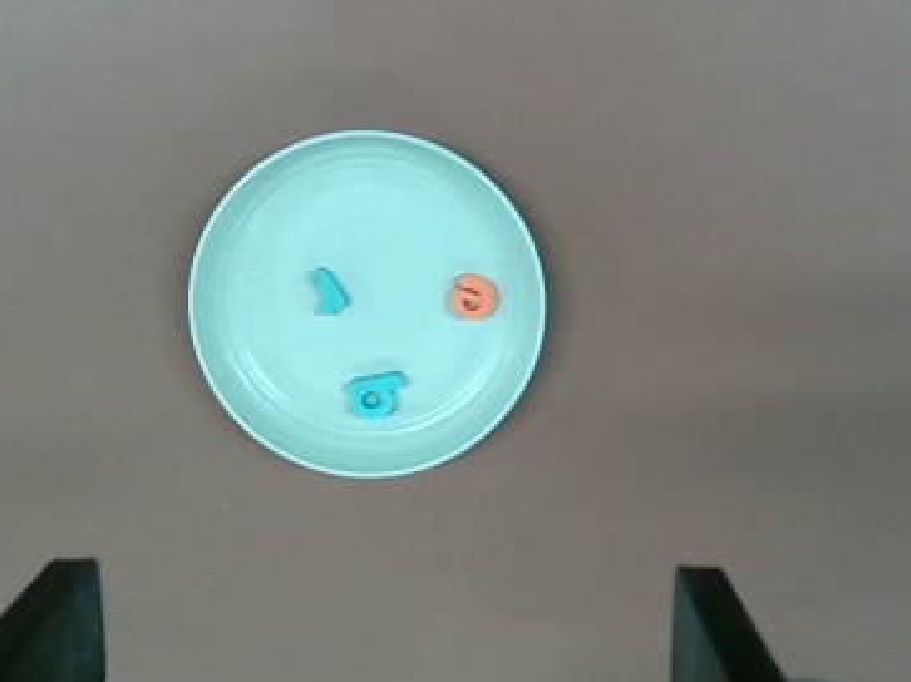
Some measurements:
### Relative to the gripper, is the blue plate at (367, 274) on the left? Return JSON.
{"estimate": true}

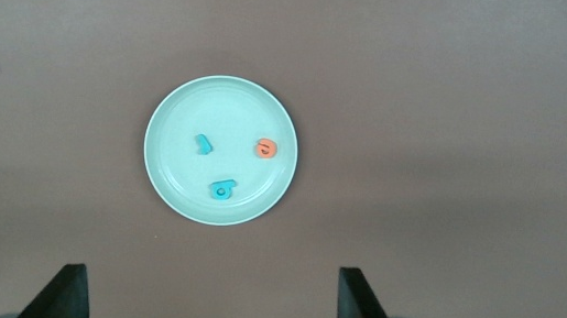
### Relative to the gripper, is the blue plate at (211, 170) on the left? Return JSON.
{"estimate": true}

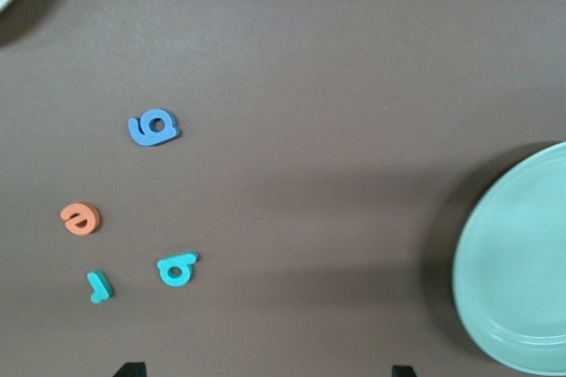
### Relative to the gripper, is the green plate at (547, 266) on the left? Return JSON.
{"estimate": false}

